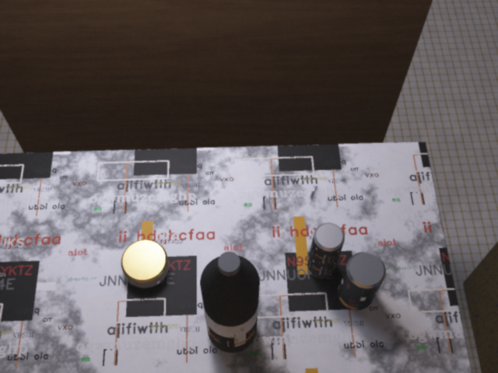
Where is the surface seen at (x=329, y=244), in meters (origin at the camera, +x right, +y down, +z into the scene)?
(0.136, 0.098, 1.096)

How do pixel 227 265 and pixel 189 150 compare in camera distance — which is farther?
pixel 189 150

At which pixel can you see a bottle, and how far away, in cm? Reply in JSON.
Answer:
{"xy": [230, 301], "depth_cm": 92.7}

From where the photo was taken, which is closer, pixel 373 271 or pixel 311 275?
pixel 373 271

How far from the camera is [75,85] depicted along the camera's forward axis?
4.955 feet

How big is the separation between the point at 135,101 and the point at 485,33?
5.673ft

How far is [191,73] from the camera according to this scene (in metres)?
1.49

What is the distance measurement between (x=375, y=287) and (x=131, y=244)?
450 mm

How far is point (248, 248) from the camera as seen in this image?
4.058 ft

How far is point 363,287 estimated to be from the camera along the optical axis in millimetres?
1076

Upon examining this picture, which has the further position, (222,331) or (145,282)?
(145,282)

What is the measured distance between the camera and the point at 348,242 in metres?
1.25

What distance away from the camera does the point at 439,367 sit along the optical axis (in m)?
1.13

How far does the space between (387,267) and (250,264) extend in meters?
0.37

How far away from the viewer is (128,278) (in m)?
1.17

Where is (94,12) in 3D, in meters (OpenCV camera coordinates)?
(-0.310, -0.351, 1.309)

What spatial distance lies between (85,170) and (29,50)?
309mm

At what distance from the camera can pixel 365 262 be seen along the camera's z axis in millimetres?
1094
